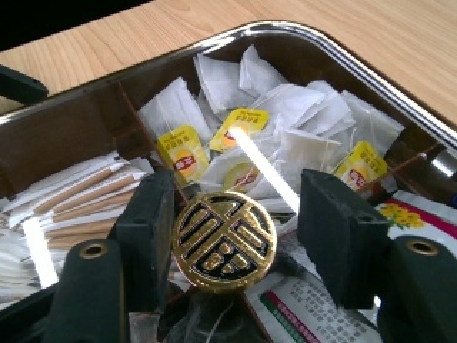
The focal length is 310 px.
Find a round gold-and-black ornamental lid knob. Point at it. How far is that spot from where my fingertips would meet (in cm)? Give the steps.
Where the fingertips would meet: at (235, 189), depth ≈ 11.2 cm
Round gold-and-black ornamental lid knob: at (210, 219), depth ≈ 8.4 cm
Forward = object depth − fingertip depth = 8.4 − 11.2 = -2.8 cm
Right of the fingertips ≈ -0.9 cm
Down from the fingertips ≈ 0.6 cm
Distance = √(forward² + right² + down²) = √((-2.8)² + (-0.9)² + 0.6²) = 3.0 cm
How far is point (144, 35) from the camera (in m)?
0.307
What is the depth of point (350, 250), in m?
0.072
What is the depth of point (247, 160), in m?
0.151
